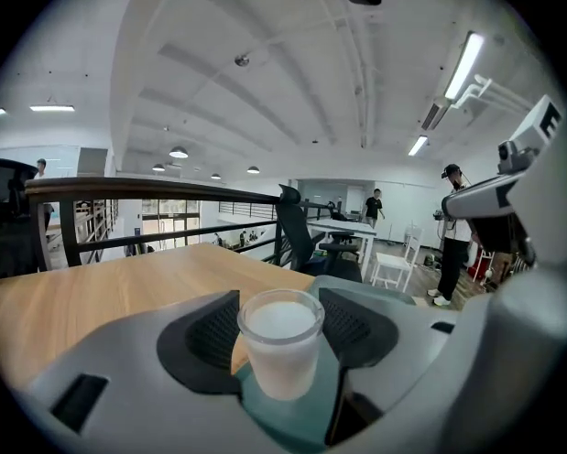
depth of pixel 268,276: 36 cm
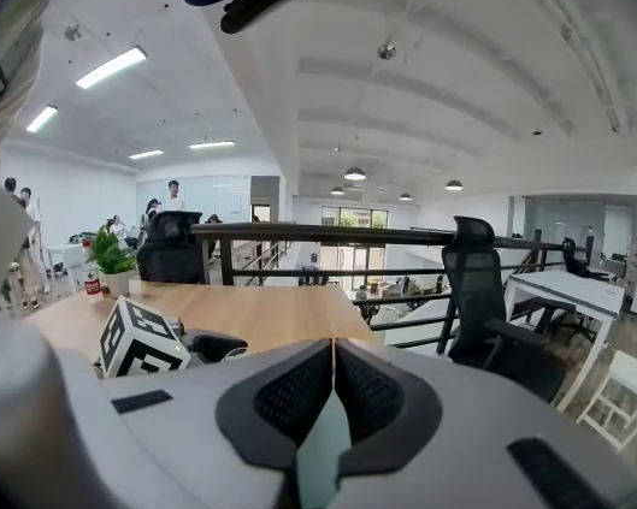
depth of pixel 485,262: 82 cm
